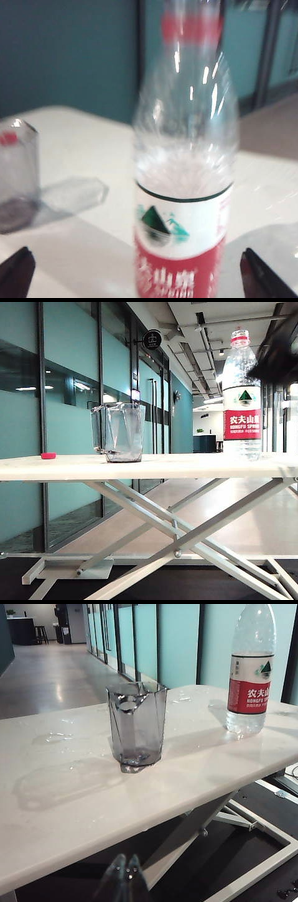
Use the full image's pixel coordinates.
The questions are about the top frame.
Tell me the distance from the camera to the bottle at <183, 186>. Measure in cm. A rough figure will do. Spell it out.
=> Fourteen centimetres
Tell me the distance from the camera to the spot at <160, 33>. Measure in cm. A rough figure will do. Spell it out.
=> One hundred ninety centimetres
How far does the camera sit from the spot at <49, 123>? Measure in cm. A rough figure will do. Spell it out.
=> Sixty-one centimetres
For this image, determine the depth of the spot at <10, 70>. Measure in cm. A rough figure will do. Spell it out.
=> One hundred thirty-three centimetres
